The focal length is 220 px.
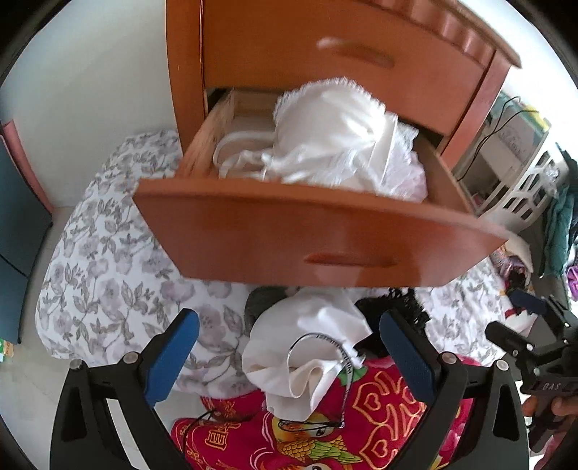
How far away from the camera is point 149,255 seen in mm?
386

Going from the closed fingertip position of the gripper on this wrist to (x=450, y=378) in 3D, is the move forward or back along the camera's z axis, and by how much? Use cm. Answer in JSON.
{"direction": "back", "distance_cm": 7.9}

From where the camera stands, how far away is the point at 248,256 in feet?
0.66

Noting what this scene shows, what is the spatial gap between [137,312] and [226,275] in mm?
241

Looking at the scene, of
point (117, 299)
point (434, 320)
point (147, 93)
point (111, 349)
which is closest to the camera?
point (111, 349)

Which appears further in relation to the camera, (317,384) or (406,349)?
(317,384)

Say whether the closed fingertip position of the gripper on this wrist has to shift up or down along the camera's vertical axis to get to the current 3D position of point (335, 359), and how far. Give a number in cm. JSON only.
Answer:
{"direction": "down", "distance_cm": 8.4}

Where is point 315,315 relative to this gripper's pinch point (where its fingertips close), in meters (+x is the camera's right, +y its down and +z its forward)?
(0.035, 0.052, 0.145)

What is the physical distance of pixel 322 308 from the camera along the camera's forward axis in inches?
11.22

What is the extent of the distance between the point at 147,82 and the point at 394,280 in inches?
33.13

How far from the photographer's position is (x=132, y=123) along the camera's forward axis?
22.38 inches

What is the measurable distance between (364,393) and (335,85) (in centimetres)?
32.9

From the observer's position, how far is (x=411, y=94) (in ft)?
0.71

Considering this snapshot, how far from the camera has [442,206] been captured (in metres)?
0.28

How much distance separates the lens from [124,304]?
32.8 cm

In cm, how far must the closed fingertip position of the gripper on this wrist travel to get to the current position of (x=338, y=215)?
7.1

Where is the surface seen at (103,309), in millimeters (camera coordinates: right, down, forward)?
(-364, 121, 312)

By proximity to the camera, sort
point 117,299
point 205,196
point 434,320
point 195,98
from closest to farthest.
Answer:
1. point 205,196
2. point 195,98
3. point 117,299
4. point 434,320

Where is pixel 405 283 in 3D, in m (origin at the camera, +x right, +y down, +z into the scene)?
(0.158, 0.047, 0.267)

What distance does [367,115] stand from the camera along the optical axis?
18.2 centimetres

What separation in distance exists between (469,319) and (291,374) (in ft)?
1.63

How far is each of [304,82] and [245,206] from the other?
0.677 feet

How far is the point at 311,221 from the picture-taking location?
0.16 meters

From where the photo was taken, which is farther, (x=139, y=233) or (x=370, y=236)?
(x=139, y=233)

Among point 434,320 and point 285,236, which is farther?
point 434,320

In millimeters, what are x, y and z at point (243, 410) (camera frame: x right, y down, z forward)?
(-65, 236, 255)

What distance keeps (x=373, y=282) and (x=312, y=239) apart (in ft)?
0.43
